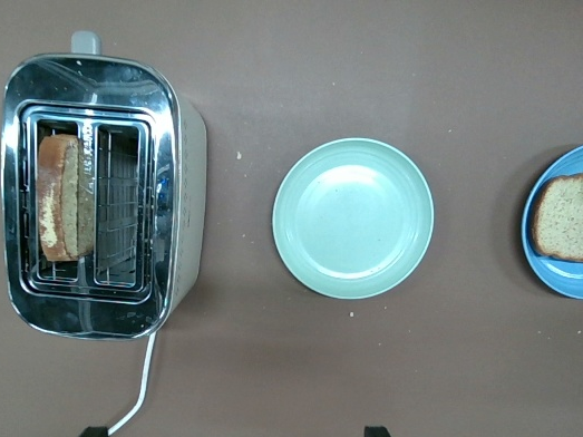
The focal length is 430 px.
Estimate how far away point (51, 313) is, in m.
0.394
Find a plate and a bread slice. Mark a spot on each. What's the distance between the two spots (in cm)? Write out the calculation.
Plate: pixel (352, 217), depth ≈ 54.9 cm
Bread slice: pixel (565, 234), depth ≈ 53.8 cm
Gap across the image ≈ 26.7 cm
Depth gap = 54.9 - 53.8 = 1.1 cm
Total distance = sqrt(gap across the image^2 + depth gap^2) = sqrt(26.7^2 + 1.1^2) = 26.7 cm
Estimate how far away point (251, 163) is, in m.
0.545
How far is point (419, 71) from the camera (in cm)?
52.3
